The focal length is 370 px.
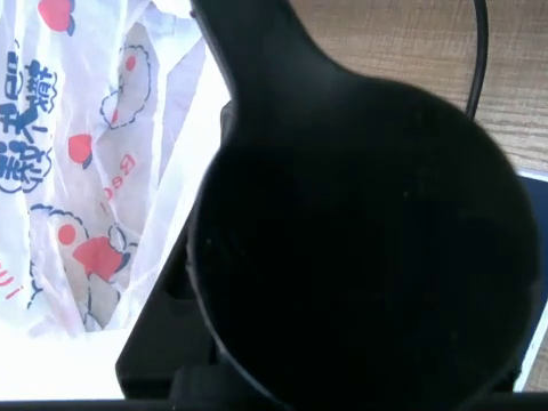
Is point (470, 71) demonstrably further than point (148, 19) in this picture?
No

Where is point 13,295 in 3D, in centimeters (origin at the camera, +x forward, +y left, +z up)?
(28.6, 20.8, -7.2)

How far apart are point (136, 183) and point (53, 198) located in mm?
76

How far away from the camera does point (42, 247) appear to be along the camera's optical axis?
11.91 inches

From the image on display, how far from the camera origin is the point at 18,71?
0.822ft

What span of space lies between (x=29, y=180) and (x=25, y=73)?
0.080 m

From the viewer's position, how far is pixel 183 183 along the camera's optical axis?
0.264m

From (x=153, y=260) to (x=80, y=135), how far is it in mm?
128

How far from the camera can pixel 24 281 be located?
0.293 m

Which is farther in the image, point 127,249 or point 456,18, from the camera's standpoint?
point 127,249

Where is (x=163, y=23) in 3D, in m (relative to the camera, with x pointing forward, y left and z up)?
(0.289, 0.087, 0.144)

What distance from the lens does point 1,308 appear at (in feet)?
0.911

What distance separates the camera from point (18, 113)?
257 millimetres

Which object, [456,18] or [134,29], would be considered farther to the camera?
[134,29]

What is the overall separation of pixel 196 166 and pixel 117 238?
0.101m

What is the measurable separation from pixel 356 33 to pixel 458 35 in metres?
0.059

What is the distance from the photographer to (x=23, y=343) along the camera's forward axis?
26.6 centimetres

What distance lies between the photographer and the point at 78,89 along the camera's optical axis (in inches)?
11.48

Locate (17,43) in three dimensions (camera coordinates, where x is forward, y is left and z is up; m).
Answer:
(0.246, 0.176, 0.111)

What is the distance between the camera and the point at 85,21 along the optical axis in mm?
278

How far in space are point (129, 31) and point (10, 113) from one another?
11.1 cm
